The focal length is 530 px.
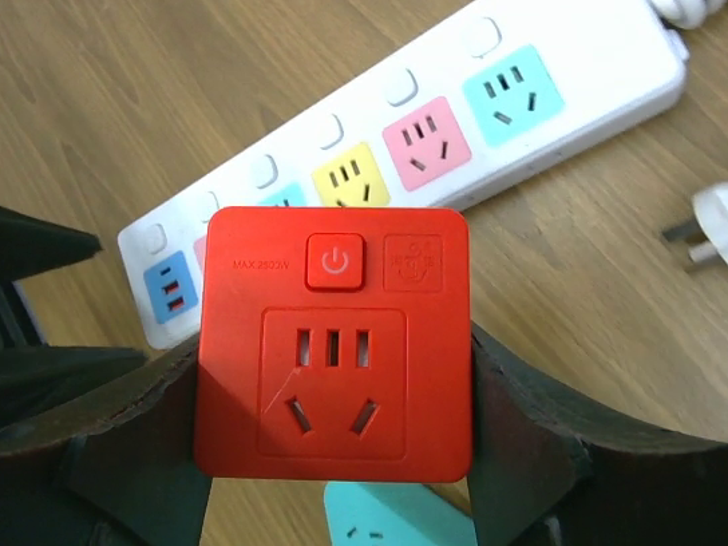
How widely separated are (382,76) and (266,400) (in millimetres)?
184

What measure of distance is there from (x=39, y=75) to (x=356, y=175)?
0.315 m

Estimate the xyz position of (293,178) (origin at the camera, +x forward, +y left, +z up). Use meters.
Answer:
(0.269, 0.036, 0.048)

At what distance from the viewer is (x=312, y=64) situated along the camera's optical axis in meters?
0.300

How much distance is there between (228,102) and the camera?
1.068 ft

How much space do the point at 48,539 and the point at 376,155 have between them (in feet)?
0.688

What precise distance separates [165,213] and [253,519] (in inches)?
7.33

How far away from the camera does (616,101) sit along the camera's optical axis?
20.5cm

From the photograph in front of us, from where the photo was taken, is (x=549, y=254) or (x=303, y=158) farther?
(x=303, y=158)

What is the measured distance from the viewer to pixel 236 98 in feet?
1.058

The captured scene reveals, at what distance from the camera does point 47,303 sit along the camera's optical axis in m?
0.395

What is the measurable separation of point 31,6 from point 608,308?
475mm

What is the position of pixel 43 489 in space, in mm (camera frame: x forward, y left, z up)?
(61, 37, -25)

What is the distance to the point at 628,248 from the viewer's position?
0.229m

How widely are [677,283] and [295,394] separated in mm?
184

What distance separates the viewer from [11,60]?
0.423 meters

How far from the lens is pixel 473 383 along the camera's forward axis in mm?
116

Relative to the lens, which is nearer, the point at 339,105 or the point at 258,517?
the point at 339,105

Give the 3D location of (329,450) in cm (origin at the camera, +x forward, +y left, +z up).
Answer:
(10.9, 0.7, -3.6)

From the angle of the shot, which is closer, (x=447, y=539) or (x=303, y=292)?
(x=303, y=292)

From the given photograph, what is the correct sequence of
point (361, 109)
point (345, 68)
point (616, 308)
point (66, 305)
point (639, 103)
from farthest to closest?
1. point (66, 305)
2. point (345, 68)
3. point (361, 109)
4. point (616, 308)
5. point (639, 103)

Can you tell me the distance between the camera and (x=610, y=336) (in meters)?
0.231

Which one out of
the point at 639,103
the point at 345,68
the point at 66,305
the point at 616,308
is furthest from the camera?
the point at 66,305
